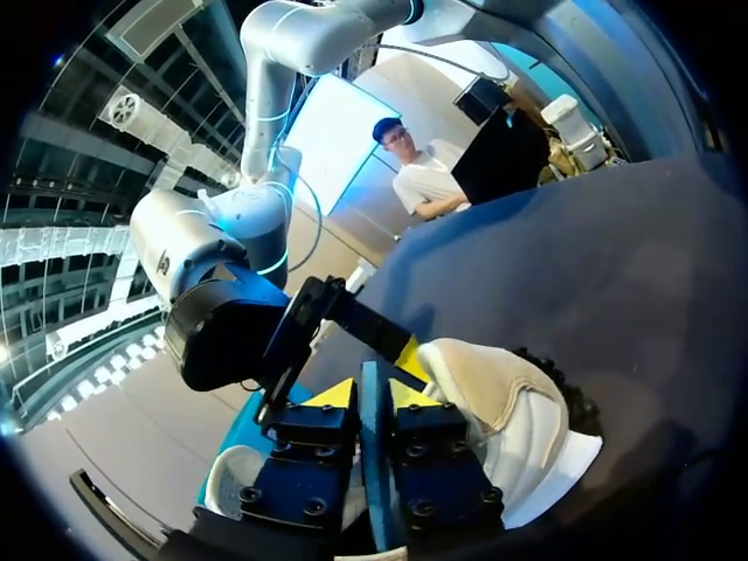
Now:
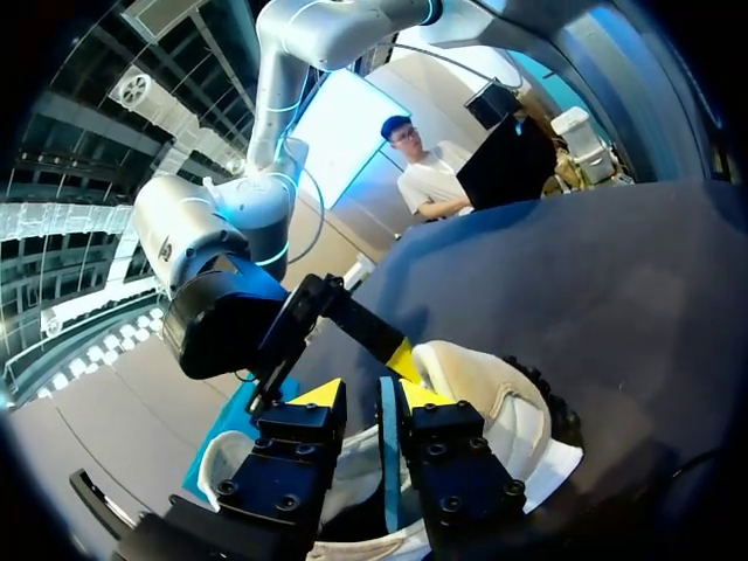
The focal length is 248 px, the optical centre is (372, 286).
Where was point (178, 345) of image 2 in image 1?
[178, 356]
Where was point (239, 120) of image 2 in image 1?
[230, 134]
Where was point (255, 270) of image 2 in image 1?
[255, 278]
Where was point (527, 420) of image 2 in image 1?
[544, 413]
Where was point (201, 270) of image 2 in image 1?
[200, 280]
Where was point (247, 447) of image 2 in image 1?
[255, 458]
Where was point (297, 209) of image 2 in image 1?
[294, 218]
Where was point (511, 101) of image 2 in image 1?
[499, 94]
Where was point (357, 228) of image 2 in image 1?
[355, 233]
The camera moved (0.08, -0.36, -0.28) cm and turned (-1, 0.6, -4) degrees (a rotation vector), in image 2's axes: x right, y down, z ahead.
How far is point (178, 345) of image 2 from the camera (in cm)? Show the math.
Match in image 1: (178, 356)
Lens distortion: too large to triangulate
Estimated depth ≈ 9.9 cm
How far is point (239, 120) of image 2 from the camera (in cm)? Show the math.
Match in image 1: (230, 134)
Lens distortion: too large to triangulate
Estimated depth ≈ 378.2 cm
